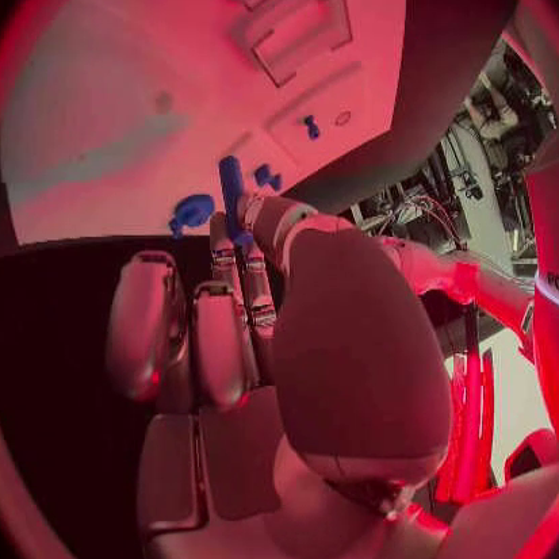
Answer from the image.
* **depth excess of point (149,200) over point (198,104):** 3 in
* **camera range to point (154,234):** 10 in
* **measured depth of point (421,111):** 8 in
